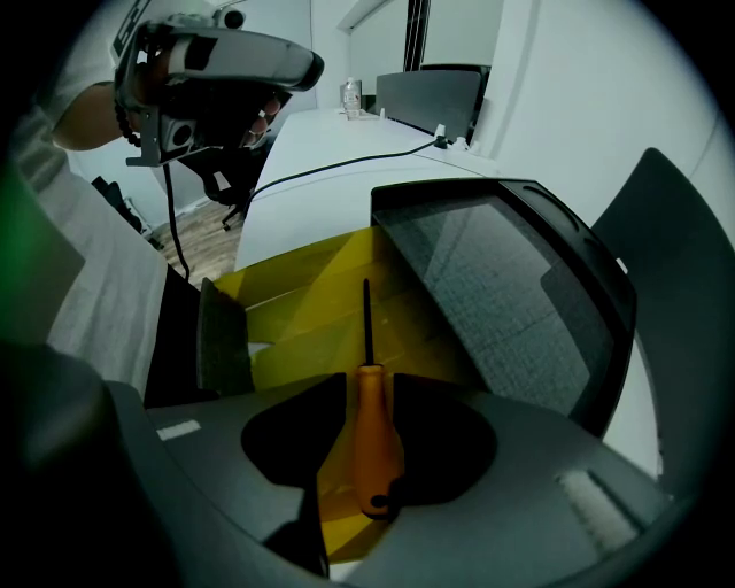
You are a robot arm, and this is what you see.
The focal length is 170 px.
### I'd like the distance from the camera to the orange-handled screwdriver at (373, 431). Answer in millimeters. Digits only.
89

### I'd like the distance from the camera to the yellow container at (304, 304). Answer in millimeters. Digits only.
150

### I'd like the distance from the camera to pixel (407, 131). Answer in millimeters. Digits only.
531

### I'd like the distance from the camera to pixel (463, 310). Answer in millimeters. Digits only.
86

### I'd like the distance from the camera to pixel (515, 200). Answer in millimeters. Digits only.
133

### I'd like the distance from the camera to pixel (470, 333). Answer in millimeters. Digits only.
79

